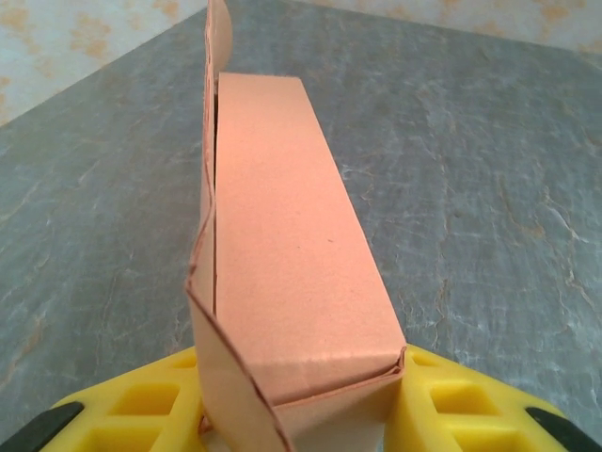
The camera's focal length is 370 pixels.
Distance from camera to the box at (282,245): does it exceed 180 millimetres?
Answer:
Nope
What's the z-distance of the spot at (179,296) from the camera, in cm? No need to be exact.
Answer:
26 centimetres
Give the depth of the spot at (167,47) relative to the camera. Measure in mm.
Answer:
517 millimetres
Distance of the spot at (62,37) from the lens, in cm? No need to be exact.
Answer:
43 centimetres
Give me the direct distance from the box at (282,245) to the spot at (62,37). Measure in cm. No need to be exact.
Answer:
50 centimetres
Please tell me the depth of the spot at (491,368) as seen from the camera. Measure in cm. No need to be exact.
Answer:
22 centimetres
